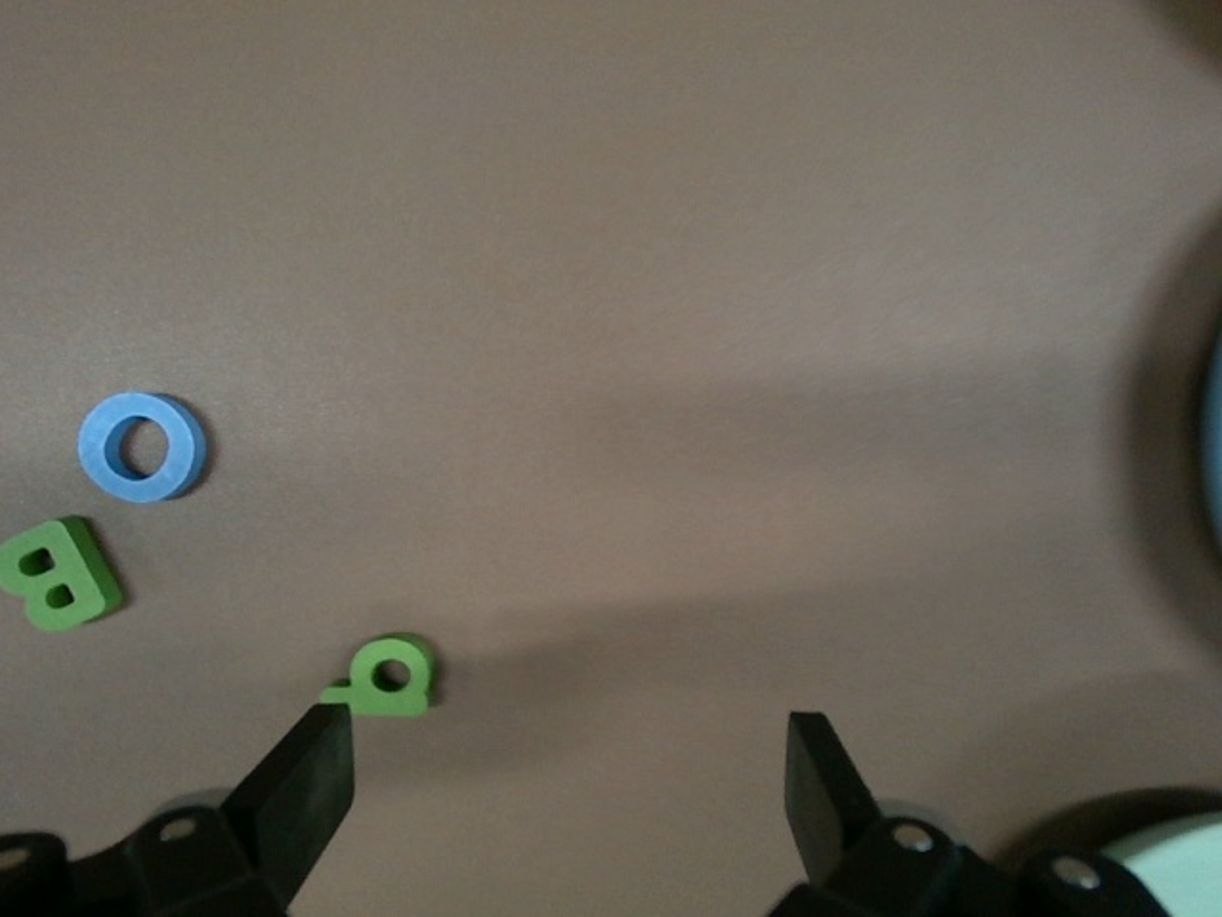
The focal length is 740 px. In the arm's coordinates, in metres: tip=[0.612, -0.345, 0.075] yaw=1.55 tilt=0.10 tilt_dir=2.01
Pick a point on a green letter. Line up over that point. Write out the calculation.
Green letter: pixel (52, 564)
Where the gripper would land: (565, 651)
Error right in the picture ≈ -0.155 m
Error up in the picture ≈ 0.033 m
Picture right, in the arm's axes = (cos(yaw), sin(yaw)) = (cos(1.55), sin(1.55)) = (0.021, 1.000)
Picture up, in the arm's axes = (-sin(yaw), cos(yaw)) = (-1.000, 0.021)
Move = error right × picture right + error up × picture up = -0.155 × (0.021, 1.000) + 0.033 × (-1.000, 0.021) = (-0.036, -0.154) m
Target = tip + move = (0.612, -0.345) + (-0.036, -0.154) = (0.576, -0.499) m
Distance to move = √((-0.036)² + (-0.154)²) = 0.158 m
Lined up to begin with (within 0.02 m)? 0.158 ≥ 0.02, so no
